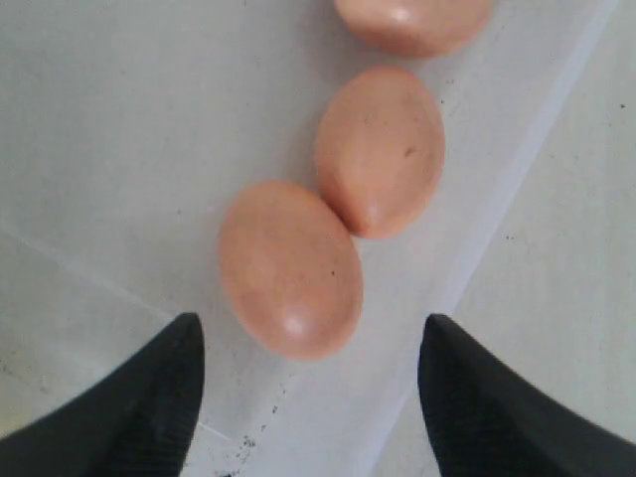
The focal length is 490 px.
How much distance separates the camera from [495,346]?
202 mm

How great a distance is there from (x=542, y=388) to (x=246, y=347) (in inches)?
4.96

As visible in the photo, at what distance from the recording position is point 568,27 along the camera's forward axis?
22.5 cm

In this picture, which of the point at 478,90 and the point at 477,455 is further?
the point at 478,90

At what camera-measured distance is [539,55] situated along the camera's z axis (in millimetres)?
219

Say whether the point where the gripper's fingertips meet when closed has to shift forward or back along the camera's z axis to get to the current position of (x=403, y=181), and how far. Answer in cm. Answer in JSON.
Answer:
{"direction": "forward", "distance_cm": 2.9}

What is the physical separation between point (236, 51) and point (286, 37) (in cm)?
2.0

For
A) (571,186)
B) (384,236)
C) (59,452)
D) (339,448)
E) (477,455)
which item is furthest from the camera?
(571,186)

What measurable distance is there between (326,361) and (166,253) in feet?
0.23

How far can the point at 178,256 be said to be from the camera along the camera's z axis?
16.9cm

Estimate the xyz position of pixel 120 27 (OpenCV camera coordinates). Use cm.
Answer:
(-6.7, -6.6, 16.9)

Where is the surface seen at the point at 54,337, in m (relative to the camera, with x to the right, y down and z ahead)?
(-0.083, 0.038, 0.157)

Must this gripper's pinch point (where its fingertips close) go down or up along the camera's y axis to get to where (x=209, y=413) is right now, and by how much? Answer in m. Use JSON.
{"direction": "down", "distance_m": 0.035}

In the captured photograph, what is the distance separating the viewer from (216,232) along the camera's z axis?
0.569ft

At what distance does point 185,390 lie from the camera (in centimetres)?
10.4

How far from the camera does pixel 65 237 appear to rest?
16.0 cm

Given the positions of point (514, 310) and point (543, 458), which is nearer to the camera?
point (543, 458)

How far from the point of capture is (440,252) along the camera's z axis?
0.20 m

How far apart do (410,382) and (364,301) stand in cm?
3.6

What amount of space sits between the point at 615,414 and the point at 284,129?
18.9 centimetres

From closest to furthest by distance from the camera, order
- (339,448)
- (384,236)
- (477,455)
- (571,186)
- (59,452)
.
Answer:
(59,452) < (477,455) < (384,236) < (339,448) < (571,186)

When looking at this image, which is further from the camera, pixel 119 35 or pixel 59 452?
pixel 119 35

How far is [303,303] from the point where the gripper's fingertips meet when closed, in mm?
17

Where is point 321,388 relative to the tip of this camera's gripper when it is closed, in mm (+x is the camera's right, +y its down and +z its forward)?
(2, 30, 60)

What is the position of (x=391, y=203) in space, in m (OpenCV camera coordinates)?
(0.023, -0.005, 0.149)

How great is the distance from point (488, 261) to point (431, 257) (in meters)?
0.03

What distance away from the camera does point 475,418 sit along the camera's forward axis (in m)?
0.09
